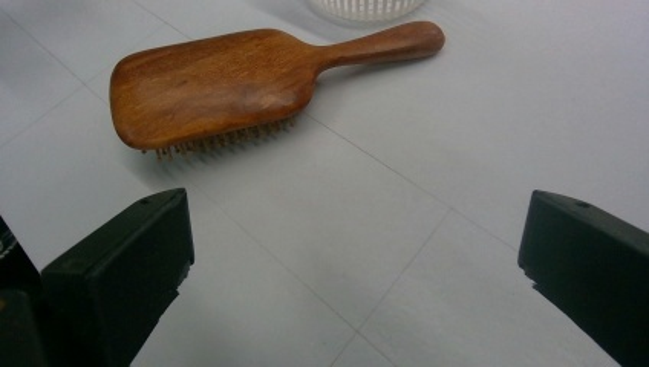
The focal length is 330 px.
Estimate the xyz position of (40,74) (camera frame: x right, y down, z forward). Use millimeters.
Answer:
(-260, -100, 303)

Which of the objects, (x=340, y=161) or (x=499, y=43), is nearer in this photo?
(x=340, y=161)

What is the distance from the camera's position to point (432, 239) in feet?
0.65

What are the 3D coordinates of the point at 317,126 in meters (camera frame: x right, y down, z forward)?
(-0.005, -0.042, 0.243)

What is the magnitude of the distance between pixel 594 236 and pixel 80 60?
1.275 feet

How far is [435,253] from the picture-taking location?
0.20 meters

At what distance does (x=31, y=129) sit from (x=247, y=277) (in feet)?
0.77

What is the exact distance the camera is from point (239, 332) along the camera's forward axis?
0.19 m

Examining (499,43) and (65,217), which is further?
(499,43)

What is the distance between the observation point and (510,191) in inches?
8.12

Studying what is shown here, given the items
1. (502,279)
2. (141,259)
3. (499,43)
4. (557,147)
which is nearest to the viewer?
(141,259)

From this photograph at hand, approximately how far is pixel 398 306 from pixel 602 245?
0.429 ft

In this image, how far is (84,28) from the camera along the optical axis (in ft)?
1.07

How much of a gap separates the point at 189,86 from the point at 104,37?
18.4 centimetres

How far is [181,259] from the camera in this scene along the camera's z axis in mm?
84

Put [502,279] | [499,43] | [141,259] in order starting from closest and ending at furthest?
[141,259] → [502,279] → [499,43]

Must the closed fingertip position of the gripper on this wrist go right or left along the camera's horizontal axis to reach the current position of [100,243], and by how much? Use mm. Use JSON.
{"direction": "left", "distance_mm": 52}

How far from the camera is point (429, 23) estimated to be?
0.25 metres

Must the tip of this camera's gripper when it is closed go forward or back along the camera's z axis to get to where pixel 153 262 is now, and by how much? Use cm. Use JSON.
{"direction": "back", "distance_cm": 4.0}

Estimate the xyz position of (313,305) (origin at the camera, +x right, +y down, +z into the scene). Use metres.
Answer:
(-0.006, 0.070, 0.191)

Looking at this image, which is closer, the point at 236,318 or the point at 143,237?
the point at 143,237

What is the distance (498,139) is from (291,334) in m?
0.18

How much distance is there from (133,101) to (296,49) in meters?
0.11

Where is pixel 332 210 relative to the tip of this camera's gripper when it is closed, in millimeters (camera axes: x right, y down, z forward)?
(-3, 11, 102)

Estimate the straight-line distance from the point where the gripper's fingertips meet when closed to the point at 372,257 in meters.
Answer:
0.10

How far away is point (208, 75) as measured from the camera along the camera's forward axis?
211mm

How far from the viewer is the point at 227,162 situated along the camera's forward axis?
239mm
